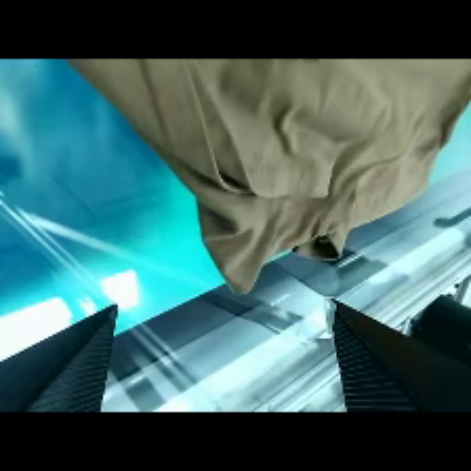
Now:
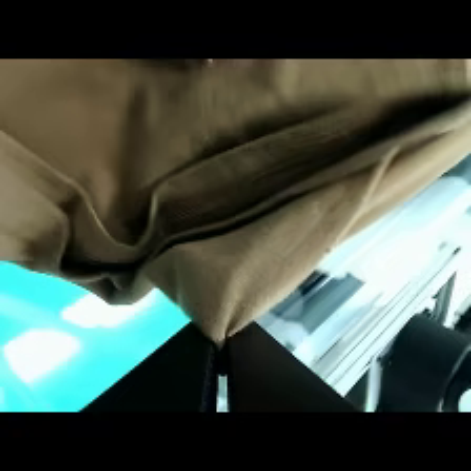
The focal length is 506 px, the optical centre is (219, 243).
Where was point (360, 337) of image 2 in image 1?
[398, 301]
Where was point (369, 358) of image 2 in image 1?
[402, 320]
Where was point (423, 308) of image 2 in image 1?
[447, 292]
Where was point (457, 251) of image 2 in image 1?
out of view
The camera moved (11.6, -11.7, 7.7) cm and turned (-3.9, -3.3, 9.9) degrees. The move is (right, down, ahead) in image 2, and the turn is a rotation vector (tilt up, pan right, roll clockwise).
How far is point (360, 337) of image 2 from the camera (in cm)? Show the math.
Match in image 1: (398, 301)
Lens distortion: small
Corrected for the turn = (398, 301) rotated by (3.9, 3.3, -9.9) degrees = (435, 233)
Disparity in y = 233 − 337 = -104 px
Pixels from centre = 233 − 243 = -10 px
Depth = (focal length × move down − pixels from centre × move ahead) ÷ disparity = (506 × (-11.7) − (-10) × 7.7) ÷ (-104) = (-5920.2 − (-77)) ÷ (-104) = -5843.2 ÷ (-104) = 56.2 cm
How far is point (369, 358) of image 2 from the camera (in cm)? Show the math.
Match in image 1: (402, 320)
Lens distortion: small
Corrected for the turn = (402, 320) rotated by (3.9, 3.3, -9.9) degrees = (442, 251)
Disparity in y = 251 − 358 = -107 px
Pixels from centre = 251 − 243 = 8 px
Depth = (focal length × move down − pixels from centre × move ahead) ÷ disparity = (506 × (-11.7) − 8 × 7.7) ÷ (-107) = (-5920.2 − 61.6) ÷ (-107) = -5981.8 ÷ (-107) = 55.9 cm
